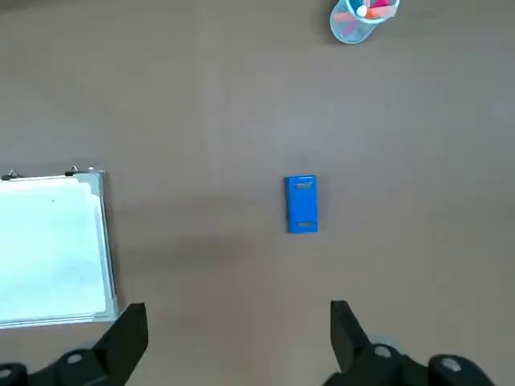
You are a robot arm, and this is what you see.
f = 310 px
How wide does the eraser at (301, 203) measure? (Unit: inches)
Looks like 2.4 in.
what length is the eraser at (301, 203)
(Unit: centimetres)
Somewhere around 10.9 cm.
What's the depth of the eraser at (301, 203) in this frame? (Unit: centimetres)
Somewhere near 58.0 cm.
